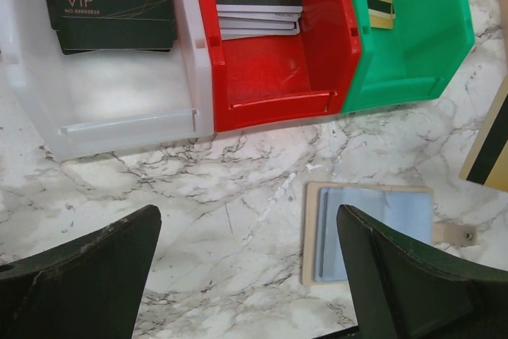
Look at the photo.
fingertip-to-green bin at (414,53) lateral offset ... right by 17 cm
